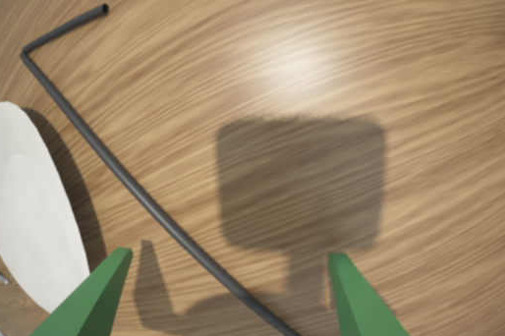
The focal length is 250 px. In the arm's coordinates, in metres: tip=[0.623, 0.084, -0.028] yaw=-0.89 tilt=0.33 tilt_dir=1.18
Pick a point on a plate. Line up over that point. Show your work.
Plate: pixel (28, 207)
Going straight down, the gripper lands at: (233, 242)
Offset right in the image ≈ -0.147 m
Offset up in the image ≈ 0.003 m
Image right, in the arm's axes = (cos(yaw), sin(yaw)) = (cos(-0.89), sin(-0.89)) = (0.629, -0.777)
Image up, in the arm's axes = (-sin(yaw), cos(yaw)) = (0.777, 0.629)
Move = offset right * image right + offset up * image up = -0.147 * (0.629, -0.777) + 0.003 * (0.777, 0.629) = (-0.090, 0.116) m
New position = tip + move = (0.623, 0.084) + (-0.090, 0.116) = (0.533, 0.200) m
Distance to move = sqrt((-0.090)^2 + 0.116^2) = 0.147 m
Lined up before the move (within 0.02 m)? 0.147 >= 0.02, so no
